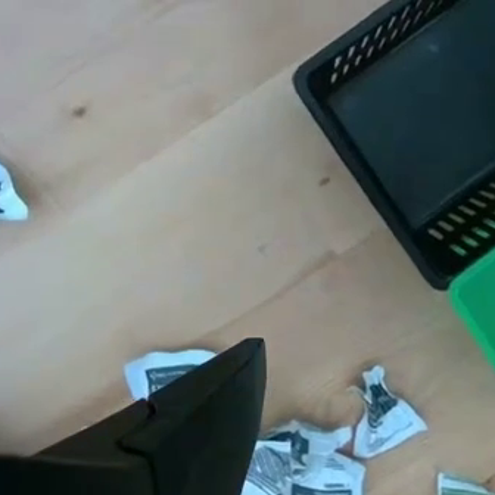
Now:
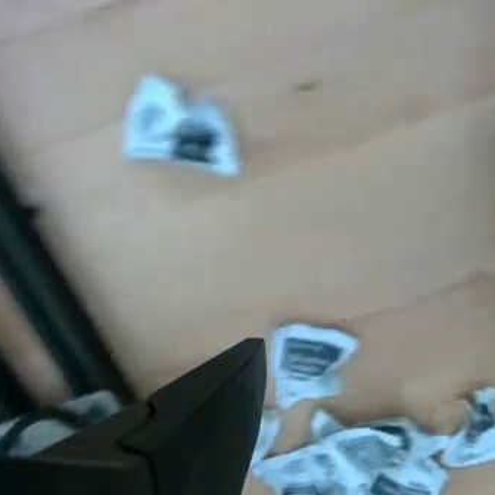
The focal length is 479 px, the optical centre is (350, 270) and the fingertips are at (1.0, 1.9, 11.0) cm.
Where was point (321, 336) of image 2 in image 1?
[182, 359]
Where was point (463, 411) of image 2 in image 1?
[358, 398]
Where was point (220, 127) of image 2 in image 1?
out of view
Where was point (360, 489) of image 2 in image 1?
out of view
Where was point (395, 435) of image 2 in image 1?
[288, 440]
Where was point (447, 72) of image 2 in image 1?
[216, 63]
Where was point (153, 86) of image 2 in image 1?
out of view
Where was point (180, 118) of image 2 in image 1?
out of view
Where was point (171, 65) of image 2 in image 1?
out of view
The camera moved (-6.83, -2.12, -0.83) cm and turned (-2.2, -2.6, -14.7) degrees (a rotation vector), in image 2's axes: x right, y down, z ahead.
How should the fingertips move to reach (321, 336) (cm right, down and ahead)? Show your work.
Match in image 1: (182, 359)
Lens distortion: small
Without the rotation = (182, 359) rotated by (2.2, 2.6, 14.7) degrees = (192, 297)
Disparity in x = 192 − 321 = -129 px
Pixels from centre = 192 − 350 = -158 px
Depth = (focal length × move right − pixels from centre × move ahead) / disparity = (479 × (-6.83) − (-158) × (-0.83)) / (-129) = (-3271.57 − 131.14) / (-129) = -3402.71 / (-129) = 26.4 cm
Right of the camera = (x − centre x) × depth / focal length = (321 − 350) × 26.4 / 479 = -1.6 cm
Down from the camera = (y − centre y) × depth / focal length = (336 − 270) × 26.4 / 479 = 3.6 cm
From the fingertips = (right, down, depth) − fingertips = (-1.6, 3.6, 26.4) − (1.0, 1.9, 11.0) = (-2.6, 1.7, 15.4) cm
Would closing now pinch that exact spot? no
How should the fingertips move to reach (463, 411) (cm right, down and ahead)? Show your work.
Match in image 1: (358, 398)
Lens distortion: small
Without the rotation = (358, 398) rotated by (2.2, 2.6, 14.7) degrees = (349, 379)
Disparity in x = 349 − 463 = -114 px
Pixels from centre = 349 − 350 = -1 px
Depth = (focal length × move right − pixels from centre × move ahead) / disparity = (479 × (-6.83) − (-1) × (-0.83)) / (-114) = (-3271.57 − 0.83) / (-114) = -3272.4 / (-114) = 28.7 cm
Right of the camera = (x − centre x) × depth / focal length = (463 − 350) × 28.7 / 479 = 6.8 cm
Down from the camera = (y − centre y) × depth / focal length = (411 − 270) × 28.7 / 479 = 8.4 cm
From the fingertips = (right, down, depth) − fingertips = (6.8, 8.4, 28.7) − (1.0, 1.9, 11.0) = (5.8, 6.5, 17.7) cm
Would closing now pinch that exact spot? no
